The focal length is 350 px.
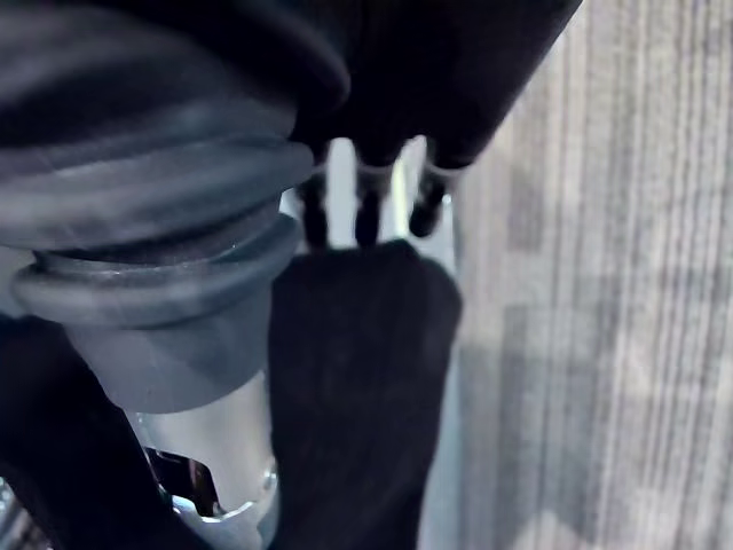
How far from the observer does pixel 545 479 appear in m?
0.38

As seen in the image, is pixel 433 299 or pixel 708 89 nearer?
pixel 433 299

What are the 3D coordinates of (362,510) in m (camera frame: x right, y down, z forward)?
(0.002, 0.073, 0.115)

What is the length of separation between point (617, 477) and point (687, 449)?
6.7 cm

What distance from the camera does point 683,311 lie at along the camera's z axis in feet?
0.98

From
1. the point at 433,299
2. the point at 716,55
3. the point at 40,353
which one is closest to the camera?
the point at 40,353

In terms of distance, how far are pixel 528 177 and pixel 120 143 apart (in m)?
0.39

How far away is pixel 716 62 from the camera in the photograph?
0.27 meters

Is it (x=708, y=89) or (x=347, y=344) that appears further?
(x=708, y=89)

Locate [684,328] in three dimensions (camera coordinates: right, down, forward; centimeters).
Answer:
(28.7, 3.5, 29.9)

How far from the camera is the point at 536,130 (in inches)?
13.61

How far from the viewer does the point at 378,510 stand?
117 millimetres

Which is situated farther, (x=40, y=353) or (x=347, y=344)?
(x=347, y=344)

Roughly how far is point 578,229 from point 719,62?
162 millimetres

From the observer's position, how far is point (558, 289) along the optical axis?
35.1 cm

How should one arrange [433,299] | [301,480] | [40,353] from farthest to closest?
[433,299]
[301,480]
[40,353]

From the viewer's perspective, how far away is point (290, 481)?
0.11 m

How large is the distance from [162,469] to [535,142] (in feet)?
1.31

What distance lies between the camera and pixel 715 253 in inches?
11.14

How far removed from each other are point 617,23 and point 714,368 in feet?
1.02

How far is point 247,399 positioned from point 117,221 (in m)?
0.04

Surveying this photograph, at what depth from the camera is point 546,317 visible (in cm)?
35.9

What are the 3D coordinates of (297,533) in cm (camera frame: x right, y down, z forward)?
(-1.9, 7.8, 11.0)
